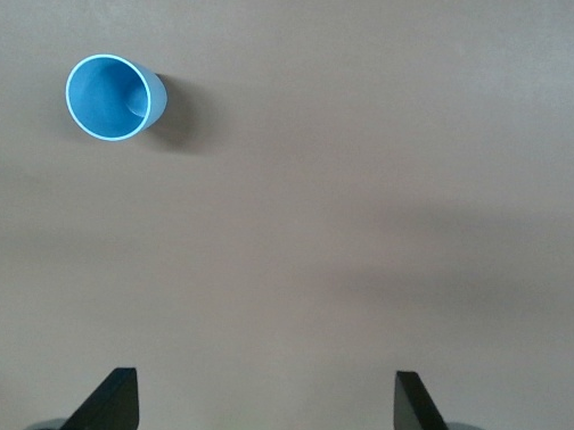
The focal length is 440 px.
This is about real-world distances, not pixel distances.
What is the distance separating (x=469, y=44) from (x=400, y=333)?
0.372 m

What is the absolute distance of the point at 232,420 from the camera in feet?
2.074

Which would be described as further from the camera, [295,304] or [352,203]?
[295,304]

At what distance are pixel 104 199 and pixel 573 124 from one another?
574 mm

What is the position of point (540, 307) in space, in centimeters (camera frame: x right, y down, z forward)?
(34.1, 12.5, 57.9)

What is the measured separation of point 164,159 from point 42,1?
21.1cm

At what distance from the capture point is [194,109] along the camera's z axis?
1.694ft

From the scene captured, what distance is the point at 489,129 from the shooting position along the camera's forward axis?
0.517 metres

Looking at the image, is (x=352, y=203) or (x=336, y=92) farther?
(x=352, y=203)

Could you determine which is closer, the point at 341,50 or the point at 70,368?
the point at 341,50

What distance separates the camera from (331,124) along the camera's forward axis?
0.518 meters

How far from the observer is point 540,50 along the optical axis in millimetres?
493

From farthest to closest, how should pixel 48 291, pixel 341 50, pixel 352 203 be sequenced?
pixel 48 291 > pixel 352 203 > pixel 341 50

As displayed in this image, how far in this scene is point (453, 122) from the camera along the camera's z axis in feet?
1.692

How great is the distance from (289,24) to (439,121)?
0.205 metres

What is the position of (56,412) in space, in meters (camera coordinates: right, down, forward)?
(-0.330, 0.283, 0.630)

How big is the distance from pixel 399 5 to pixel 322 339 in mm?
423

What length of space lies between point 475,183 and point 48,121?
0.516m

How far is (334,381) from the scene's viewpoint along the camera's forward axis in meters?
0.613

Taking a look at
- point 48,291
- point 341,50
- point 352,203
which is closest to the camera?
point 341,50

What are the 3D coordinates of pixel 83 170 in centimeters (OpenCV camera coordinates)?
(-24.5, -5.4, 53.6)

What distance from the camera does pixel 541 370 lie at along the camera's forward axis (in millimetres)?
604

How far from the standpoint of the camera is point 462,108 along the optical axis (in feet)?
1.678
